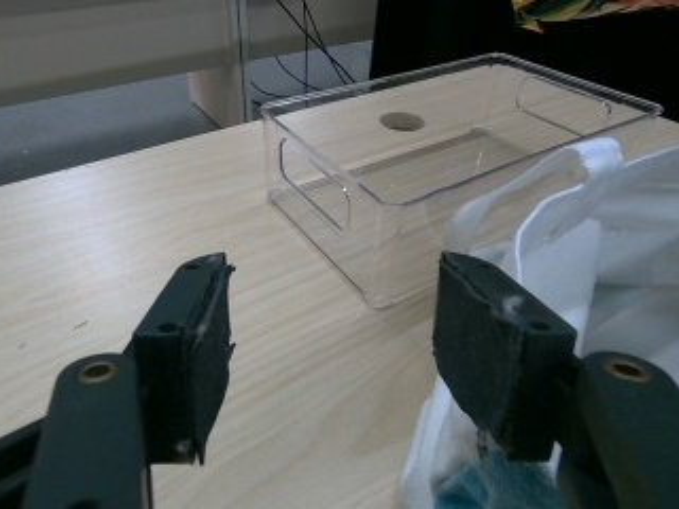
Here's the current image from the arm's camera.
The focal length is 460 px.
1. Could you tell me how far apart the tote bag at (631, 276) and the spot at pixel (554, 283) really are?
~10.0 cm
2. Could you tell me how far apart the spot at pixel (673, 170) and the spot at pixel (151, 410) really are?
~24.5 cm
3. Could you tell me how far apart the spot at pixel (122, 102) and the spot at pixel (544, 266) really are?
~228.2 cm
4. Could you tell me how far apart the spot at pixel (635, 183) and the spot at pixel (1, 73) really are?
~152.2 cm
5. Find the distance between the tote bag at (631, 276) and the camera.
~27.2 cm
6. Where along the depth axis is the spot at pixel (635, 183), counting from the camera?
~22.8 cm
